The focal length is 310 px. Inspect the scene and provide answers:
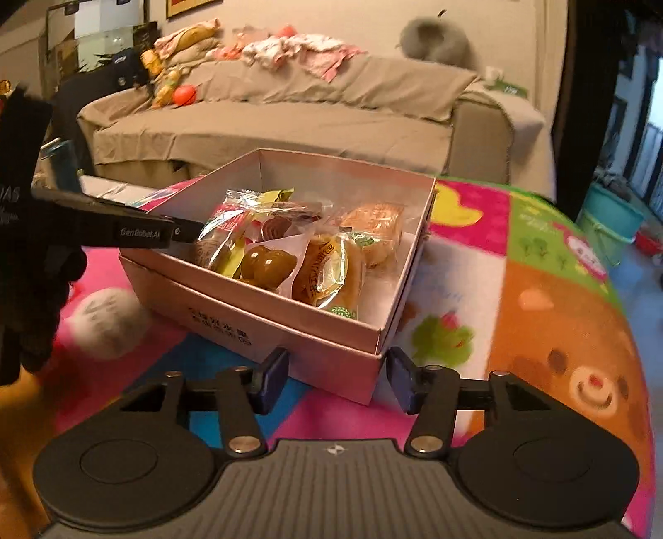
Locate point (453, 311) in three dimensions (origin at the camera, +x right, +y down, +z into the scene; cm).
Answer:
(9.3, 2.5, 23.1)

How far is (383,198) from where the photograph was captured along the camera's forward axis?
0.910 feet

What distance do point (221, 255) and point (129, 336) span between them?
10.2 centimetres

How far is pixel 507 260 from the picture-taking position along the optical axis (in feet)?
0.925

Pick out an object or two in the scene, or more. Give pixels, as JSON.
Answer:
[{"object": "teal basin", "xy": [609, 224]}]

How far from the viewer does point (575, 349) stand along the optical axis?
19.2 cm

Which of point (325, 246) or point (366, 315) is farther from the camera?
point (366, 315)

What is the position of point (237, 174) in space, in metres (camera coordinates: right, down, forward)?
(-0.088, -0.094, 0.254)

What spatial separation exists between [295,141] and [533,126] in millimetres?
695

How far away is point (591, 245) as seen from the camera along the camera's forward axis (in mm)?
1020

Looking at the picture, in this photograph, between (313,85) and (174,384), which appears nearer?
(174,384)

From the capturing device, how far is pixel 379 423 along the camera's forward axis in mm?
162

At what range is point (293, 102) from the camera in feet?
4.400

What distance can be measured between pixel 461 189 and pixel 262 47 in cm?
150.7

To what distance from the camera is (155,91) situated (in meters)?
1.659

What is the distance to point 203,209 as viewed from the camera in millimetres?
225

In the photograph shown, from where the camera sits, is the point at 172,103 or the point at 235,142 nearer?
the point at 235,142

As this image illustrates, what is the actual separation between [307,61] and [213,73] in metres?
0.707
